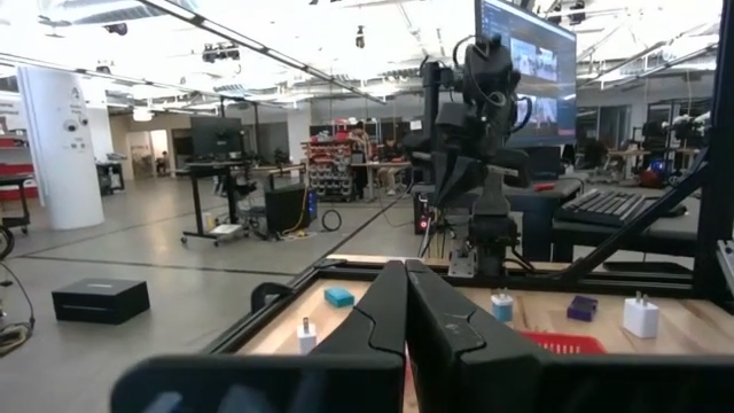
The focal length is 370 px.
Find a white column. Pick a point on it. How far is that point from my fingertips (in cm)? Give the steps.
Where the fingertips would meet: at (404, 274), depth ≈ 11.0 cm
White column: at (60, 135), depth ≈ 437.6 cm
Ahead = object depth − fingertip depth = 437.6 − 11.0 = 426.6 cm
Right of the fingertips ≈ -370.6 cm
Down from the fingertips ≈ -90.0 cm
Straight-line distance = √(ahead² + right² + down²) = √(426.6² + (-370.6)² + (-90.0)²) = 572.2 cm
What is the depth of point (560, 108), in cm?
132.3
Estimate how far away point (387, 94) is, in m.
5.283
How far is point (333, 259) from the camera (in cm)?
88.8
